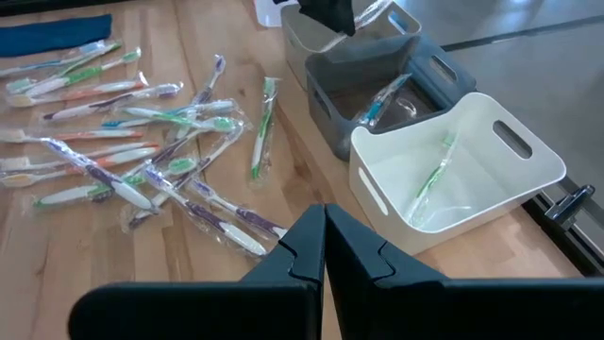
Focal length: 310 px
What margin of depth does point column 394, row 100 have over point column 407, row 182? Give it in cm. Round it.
9
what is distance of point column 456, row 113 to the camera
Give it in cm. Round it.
39
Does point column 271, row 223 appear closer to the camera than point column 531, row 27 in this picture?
yes
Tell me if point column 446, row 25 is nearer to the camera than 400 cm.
yes
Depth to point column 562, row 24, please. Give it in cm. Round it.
223
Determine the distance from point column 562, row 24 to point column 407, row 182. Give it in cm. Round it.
279
